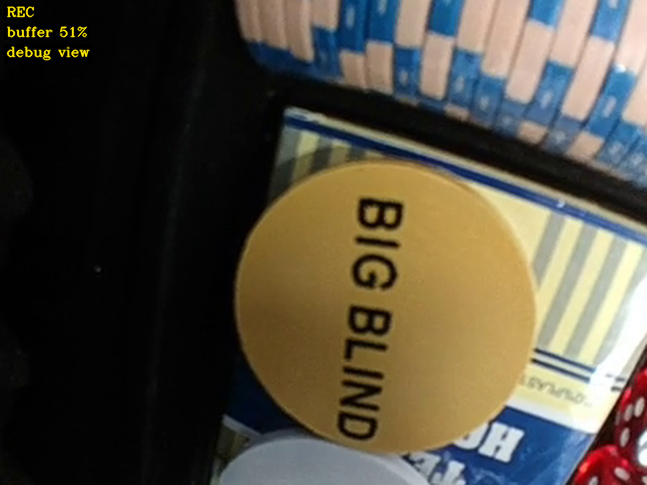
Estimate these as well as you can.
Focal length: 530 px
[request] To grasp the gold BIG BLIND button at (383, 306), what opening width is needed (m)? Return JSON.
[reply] {"value_m": 0.047}
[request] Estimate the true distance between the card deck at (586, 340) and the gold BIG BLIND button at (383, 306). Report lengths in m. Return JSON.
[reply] {"value_m": 0.032}
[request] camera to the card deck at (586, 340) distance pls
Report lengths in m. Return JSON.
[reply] {"value_m": 0.073}
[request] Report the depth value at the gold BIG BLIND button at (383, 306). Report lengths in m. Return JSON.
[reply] {"value_m": 0.078}
